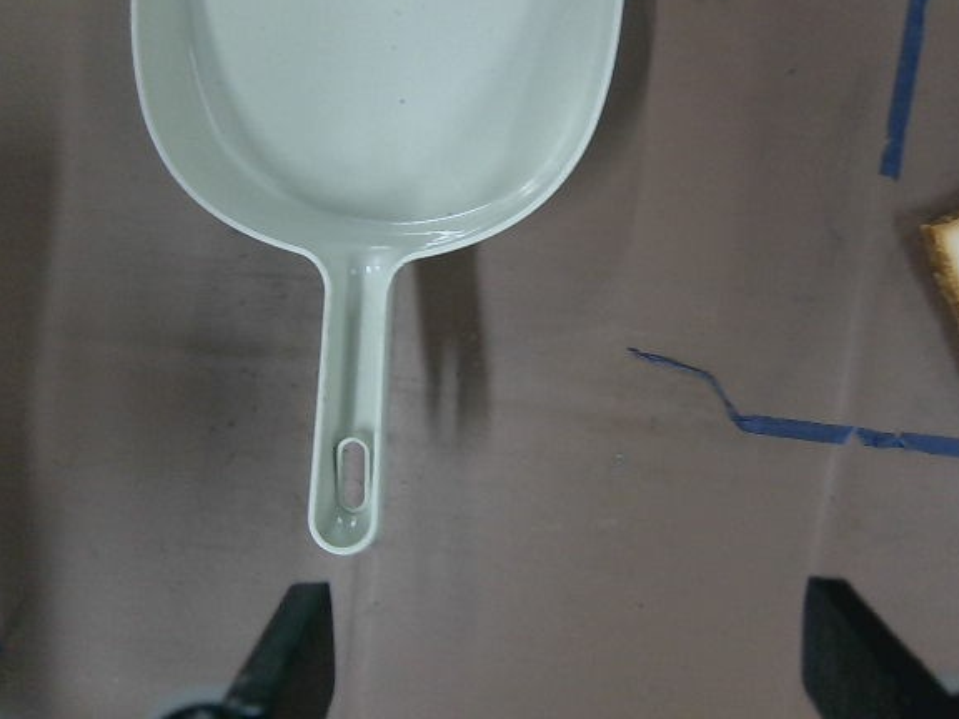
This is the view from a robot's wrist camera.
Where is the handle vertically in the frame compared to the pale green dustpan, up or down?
down
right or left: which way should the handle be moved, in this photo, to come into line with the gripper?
right
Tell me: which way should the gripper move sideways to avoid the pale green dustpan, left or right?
right
